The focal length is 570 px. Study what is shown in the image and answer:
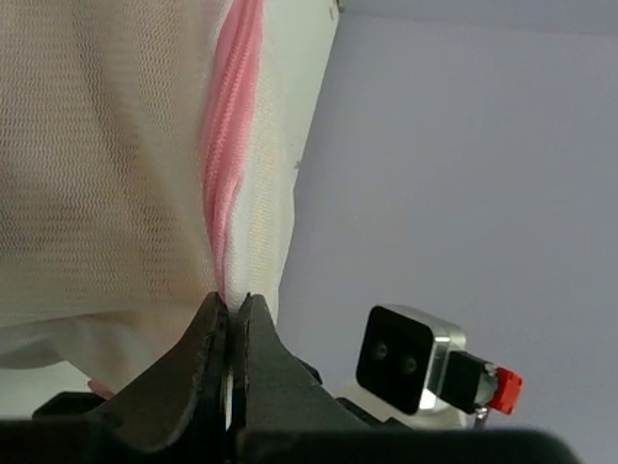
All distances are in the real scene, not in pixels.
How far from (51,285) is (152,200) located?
0.034m

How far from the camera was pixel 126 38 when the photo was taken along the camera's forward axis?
0.464 feet

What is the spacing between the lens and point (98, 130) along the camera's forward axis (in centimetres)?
14.2

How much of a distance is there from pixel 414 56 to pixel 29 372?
0.729 metres

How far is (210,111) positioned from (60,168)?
0.138 feet

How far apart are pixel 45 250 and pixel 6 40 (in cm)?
5.6

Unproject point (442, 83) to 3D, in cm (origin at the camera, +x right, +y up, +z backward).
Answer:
(19.8, 22.1, -85.3)

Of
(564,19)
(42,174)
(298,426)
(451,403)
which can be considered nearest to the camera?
(298,426)

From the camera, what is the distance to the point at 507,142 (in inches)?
32.12

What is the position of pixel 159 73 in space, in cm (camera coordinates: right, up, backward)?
(-3.8, 4.0, -14.0)

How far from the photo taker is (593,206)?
2.542 ft

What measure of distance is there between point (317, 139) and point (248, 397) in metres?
0.797

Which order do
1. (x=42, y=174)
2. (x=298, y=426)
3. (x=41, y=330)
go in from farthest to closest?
(x=41, y=330) → (x=42, y=174) → (x=298, y=426)

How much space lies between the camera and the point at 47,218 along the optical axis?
138mm

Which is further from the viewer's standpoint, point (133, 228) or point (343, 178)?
point (343, 178)

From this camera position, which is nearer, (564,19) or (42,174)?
(42,174)

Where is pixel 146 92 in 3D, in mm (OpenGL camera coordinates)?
(-41, 35, -140)

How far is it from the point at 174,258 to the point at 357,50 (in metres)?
0.812

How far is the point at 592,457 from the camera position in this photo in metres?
0.702

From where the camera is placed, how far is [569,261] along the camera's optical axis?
763mm

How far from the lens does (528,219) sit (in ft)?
2.576

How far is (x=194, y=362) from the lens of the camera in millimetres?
101

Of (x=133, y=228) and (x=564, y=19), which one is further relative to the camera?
(x=564, y=19)
